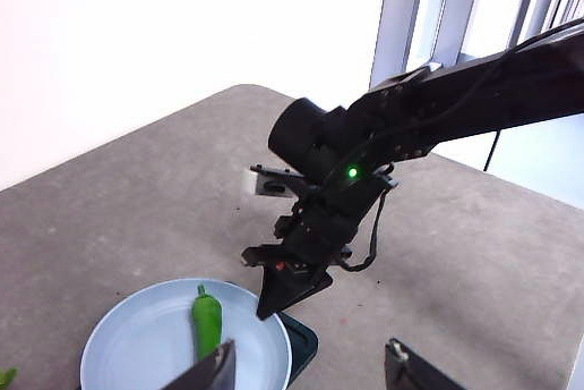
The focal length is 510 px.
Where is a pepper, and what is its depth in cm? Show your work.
Pixel: (207, 322)
Edge pixels: (191, 321), (221, 321)
Size in the image = 221 − 191 = 30 px
Real size ≈ 3.3 cm
Distance = focal length × real size ÷ size in the image = 510 × 3.3 ÷ 30 = 56.1 cm
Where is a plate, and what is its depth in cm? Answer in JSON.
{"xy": [146, 367], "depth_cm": 54.6}
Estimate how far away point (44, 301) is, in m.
0.609
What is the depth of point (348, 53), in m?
1.440
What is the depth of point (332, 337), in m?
0.606
